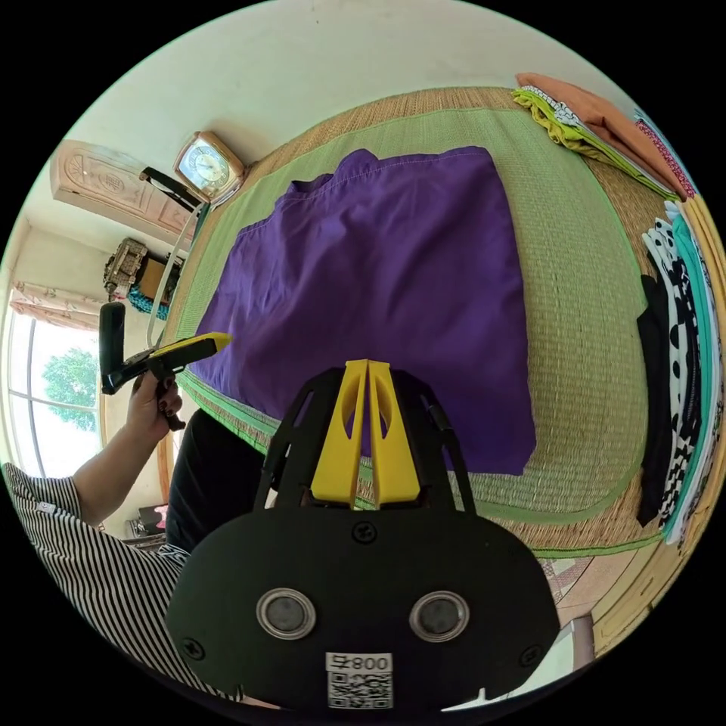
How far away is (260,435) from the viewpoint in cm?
31.2

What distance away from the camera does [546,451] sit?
0.477ft

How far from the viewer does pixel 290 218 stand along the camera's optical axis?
330 millimetres

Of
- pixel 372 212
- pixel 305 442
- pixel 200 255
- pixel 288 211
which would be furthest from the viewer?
pixel 200 255

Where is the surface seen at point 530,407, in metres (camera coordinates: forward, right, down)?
(0.156, 0.149, 0.036)

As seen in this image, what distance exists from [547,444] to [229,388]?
428 millimetres

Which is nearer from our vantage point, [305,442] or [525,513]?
[305,442]

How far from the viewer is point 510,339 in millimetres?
169

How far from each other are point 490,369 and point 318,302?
0.20m

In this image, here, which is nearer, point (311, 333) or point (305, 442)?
point (305, 442)

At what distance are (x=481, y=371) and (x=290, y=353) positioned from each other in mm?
218

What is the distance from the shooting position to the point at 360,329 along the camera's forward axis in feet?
0.78

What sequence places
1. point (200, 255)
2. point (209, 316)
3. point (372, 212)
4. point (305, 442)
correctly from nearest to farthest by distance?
point (305, 442) → point (372, 212) → point (209, 316) → point (200, 255)

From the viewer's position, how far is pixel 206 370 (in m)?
0.38

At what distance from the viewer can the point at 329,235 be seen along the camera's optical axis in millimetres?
270

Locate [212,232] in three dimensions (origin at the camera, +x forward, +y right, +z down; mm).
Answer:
(697, -703, -617)

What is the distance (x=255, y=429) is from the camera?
12.60 inches

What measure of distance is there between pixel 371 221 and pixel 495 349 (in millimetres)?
219

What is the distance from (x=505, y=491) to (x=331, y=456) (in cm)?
19.0

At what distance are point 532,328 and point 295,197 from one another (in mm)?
471

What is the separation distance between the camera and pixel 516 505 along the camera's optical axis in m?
0.15

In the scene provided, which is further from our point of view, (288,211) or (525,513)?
(288,211)

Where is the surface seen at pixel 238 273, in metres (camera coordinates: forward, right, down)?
(0.427, -0.309, -0.227)
